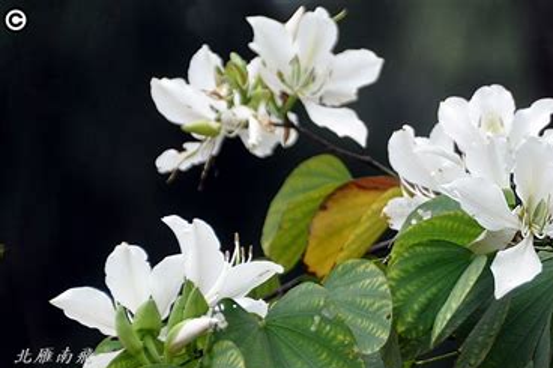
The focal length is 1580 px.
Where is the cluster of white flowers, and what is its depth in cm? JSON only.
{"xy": [490, 173], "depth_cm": 89.8}
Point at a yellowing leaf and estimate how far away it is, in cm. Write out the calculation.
Position in the image: (349, 223)
Edge pixels: (308, 269), (388, 177)
Size in the image = √((388 − 308)² + (269 − 177)²) = 122 px
Actual size ≈ 9.3 cm
Distance = focal length × actual size / size in the image = 1580 × 9.3 / 122 = 120.4 cm
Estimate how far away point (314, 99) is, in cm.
120.7
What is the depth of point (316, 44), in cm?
118.8
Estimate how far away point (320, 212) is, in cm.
120.5
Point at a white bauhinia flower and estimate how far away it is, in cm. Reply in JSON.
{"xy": [540, 209], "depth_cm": 87.7}
